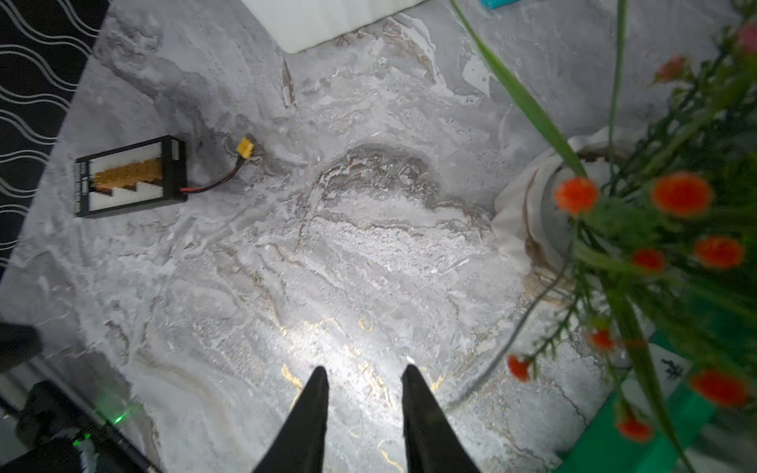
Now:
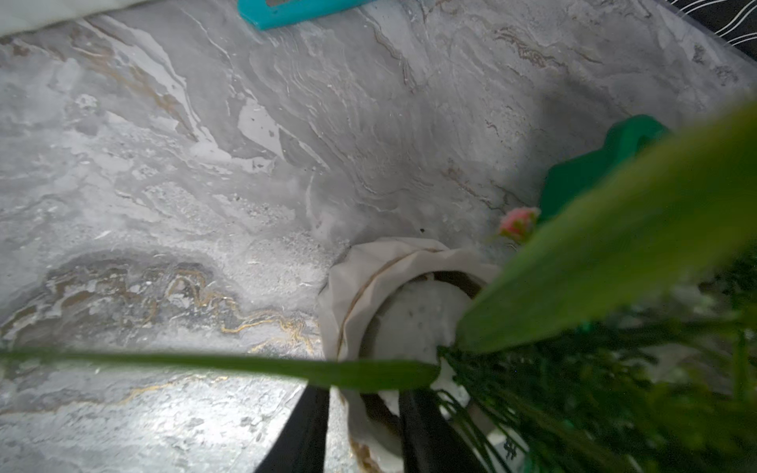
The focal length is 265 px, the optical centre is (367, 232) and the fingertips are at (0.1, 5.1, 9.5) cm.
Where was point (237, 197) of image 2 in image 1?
[452, 120]
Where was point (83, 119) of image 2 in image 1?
[379, 70]
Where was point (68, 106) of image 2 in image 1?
[374, 63]
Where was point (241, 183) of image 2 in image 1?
[456, 111]
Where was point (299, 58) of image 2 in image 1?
[515, 25]
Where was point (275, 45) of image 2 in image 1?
[499, 18]
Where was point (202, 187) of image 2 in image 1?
[432, 112]
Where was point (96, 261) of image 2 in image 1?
[369, 148]
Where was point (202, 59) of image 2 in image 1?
[448, 32]
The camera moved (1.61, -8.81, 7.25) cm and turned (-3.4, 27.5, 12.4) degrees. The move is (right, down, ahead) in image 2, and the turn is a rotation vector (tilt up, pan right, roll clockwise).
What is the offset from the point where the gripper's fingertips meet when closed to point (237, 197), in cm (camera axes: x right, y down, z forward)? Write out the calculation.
In image 1: (452, 120)
Lens distortion: small, but non-square pixels can throw off triangulation
Estimated depth ≈ 15.9 cm
Right of the camera = (x − centre x) × depth ÷ focal length = (237 − 367) × 15.9 ÷ 265 = -7.8 cm
Down from the camera = (y − centre y) × depth ÷ focal length = (197 − 232) × 15.9 ÷ 265 = -2.1 cm
From the fingertips = (right, down, depth) − fingertips = (-7.8, -2.1, 15.9) − (0.1, 5.1, 9.5) = (-7.9, -7.2, 6.4) cm
Between the fingers? no
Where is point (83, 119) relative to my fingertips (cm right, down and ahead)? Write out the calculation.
In image 1: (379, 70)
Lens distortion: small
Corrected for the turn = (379, 70) rotated by (3.4, -27.5, -12.4) degrees = (196, 39)
Shift in x = 196 − 83 = 113 px
Pixels from centre = 196 − 367 = -171 px
Depth = (focal length × move right − pixels from centre × move ahead) ÷ shift = (265 × 1.61 − (-171) × 7.25) ÷ 113 = (426.65 − (-1239.75)) ÷ 113 = 1666.4 ÷ 113 = 14.7 cm
Right of the camera ≈ -15.8 cm
Down from the camera ≈ -5.9 cm
From the fingertips = (right, down, depth) − fingertips = (-15.8, -5.9, 14.7) − (0.1, 5.1, 9.5) = (-15.9, -11.0, 5.2) cm
Between the fingers? no
